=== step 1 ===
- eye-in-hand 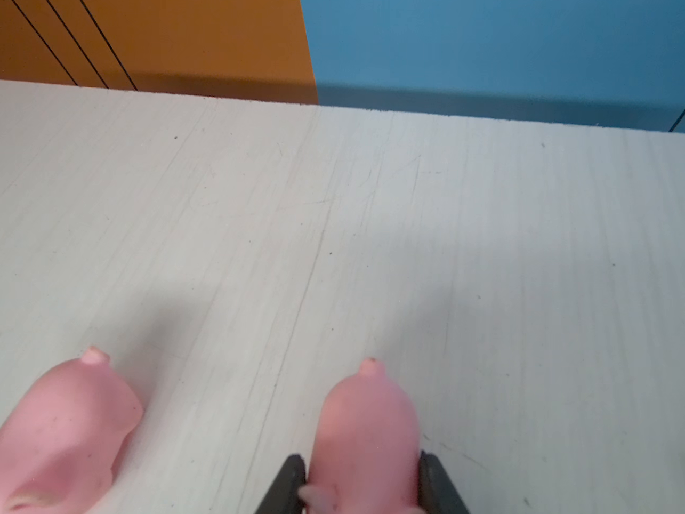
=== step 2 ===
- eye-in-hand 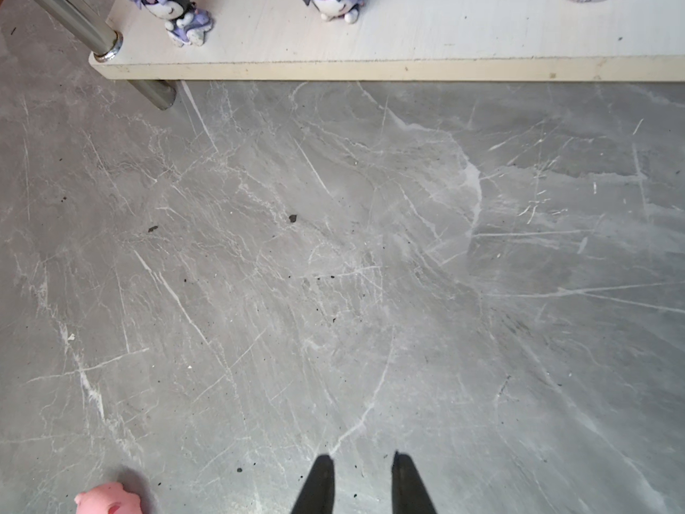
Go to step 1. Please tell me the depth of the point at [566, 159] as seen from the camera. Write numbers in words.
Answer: sixteen centimetres
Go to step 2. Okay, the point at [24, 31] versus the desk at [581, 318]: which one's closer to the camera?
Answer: the desk at [581, 318]
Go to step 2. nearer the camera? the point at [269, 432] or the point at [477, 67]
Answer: the point at [477, 67]
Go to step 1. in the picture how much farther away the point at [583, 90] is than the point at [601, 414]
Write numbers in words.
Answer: nineteen centimetres
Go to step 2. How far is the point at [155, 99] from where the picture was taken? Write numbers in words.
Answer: thirty-eight centimetres
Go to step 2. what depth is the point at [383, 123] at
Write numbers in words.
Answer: twenty-nine centimetres
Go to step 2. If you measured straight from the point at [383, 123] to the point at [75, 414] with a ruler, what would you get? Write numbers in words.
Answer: thirty-four centimetres
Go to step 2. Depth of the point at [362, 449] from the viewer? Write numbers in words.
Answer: twenty-two centimetres
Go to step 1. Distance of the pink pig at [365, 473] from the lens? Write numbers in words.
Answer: eight centimetres
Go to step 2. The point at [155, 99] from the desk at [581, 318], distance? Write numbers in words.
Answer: forty-one centimetres
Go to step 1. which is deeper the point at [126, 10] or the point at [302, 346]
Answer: the point at [126, 10]
